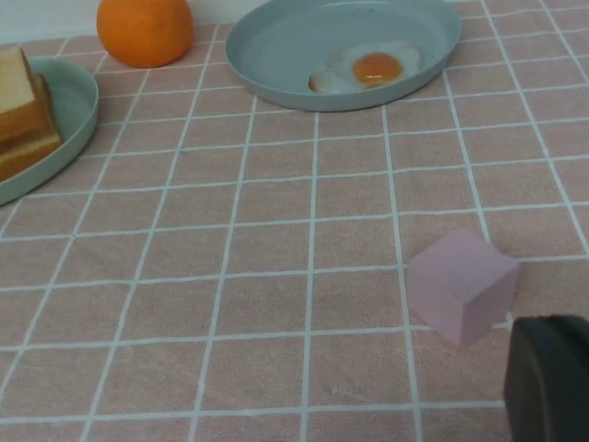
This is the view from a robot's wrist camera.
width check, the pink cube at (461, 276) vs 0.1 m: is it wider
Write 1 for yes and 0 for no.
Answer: 0
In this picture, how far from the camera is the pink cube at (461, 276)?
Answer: 0.256 m from the camera.
